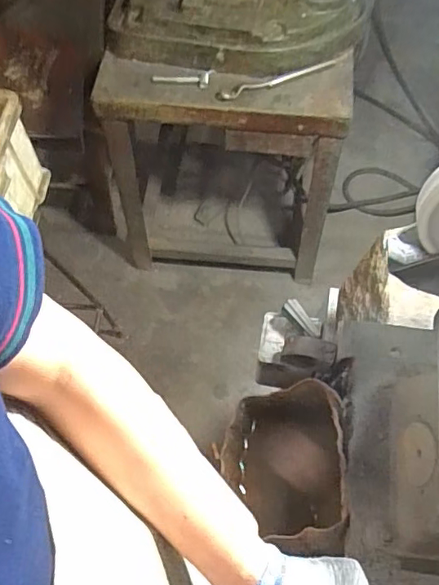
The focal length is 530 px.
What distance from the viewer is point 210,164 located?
5.920 ft

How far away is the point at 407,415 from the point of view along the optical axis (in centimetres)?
56.2

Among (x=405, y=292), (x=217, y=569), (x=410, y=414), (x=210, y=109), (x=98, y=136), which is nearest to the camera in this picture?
(x=217, y=569)

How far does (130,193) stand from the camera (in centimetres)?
138.3

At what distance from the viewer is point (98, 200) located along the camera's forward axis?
1.576 metres

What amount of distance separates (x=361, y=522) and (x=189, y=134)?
1.447m

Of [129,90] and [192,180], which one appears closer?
[129,90]

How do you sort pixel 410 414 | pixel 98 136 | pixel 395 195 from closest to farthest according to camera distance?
pixel 410 414
pixel 98 136
pixel 395 195

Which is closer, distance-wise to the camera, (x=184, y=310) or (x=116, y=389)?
(x=116, y=389)

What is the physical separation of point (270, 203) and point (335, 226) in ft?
0.754

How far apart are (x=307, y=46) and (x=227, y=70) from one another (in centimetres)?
16.7

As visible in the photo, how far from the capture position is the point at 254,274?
63.13 inches

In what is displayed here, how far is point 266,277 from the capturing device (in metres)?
1.606

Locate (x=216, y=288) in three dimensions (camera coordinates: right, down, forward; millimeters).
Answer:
(-8, -9, 1586)

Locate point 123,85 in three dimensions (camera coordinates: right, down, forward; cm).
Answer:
(-19.0, -40.8, 108.7)

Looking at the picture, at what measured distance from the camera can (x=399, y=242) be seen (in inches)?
24.54

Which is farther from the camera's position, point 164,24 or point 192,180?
point 192,180

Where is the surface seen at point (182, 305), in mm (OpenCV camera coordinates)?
(-109, 42, 1573)

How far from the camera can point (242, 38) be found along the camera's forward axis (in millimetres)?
1068

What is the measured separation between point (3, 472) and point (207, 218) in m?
1.491

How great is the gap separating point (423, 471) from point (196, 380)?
0.976 m

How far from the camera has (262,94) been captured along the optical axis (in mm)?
1088

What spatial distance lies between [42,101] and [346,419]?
1.123m
